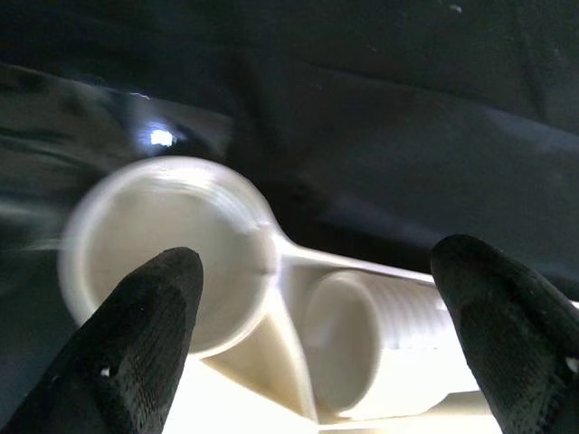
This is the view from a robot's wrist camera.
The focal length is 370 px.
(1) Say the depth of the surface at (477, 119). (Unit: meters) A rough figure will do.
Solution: 0.23 m
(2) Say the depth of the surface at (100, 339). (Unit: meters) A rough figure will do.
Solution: 0.06 m
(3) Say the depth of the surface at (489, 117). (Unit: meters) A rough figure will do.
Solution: 0.23 m
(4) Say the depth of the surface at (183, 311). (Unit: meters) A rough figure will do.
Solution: 0.08 m
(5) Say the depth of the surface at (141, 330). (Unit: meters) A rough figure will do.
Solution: 0.07 m
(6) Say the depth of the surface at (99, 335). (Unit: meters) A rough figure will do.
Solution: 0.06 m
